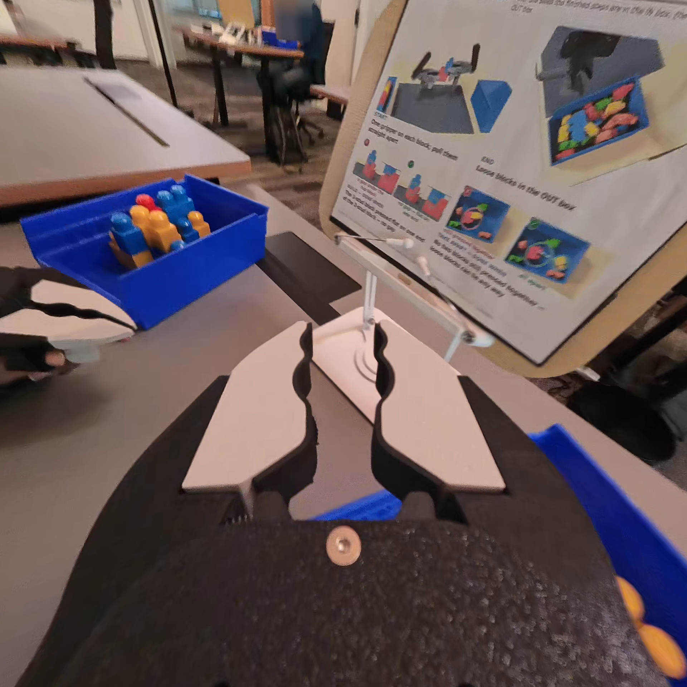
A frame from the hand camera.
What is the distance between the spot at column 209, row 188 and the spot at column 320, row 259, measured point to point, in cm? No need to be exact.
~25 cm
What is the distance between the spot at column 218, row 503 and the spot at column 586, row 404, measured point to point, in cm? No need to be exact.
~168 cm
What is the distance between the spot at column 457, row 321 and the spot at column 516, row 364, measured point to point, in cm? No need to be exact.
~6 cm
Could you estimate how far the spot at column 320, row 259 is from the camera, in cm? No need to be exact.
Depth: 62 cm.
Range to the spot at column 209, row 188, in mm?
Close to 559 mm.
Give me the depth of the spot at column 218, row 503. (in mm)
It's about 60 mm away.
